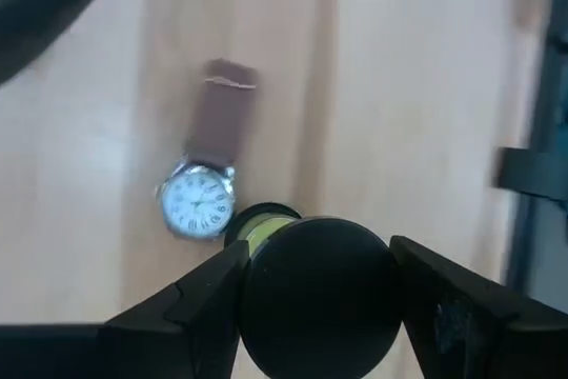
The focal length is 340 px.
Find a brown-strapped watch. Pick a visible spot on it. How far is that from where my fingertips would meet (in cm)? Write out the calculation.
Where the fingertips would meet: at (323, 252), depth ≈ 11.0 cm
Brown-strapped watch: at (197, 196), depth ≈ 17.2 cm
Forward = object depth - fingertip depth = 17.2 - 11.0 = 6.2 cm
Right of the fingertips ≈ -5.8 cm
Down from the fingertips ≈ -1.7 cm
Straight-line distance = √(forward² + right² + down²) = √(6.2² + (-5.8)² + (-1.7)²) = 8.7 cm
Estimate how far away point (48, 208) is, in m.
0.18
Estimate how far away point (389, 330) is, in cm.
9.1
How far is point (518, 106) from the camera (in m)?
0.21
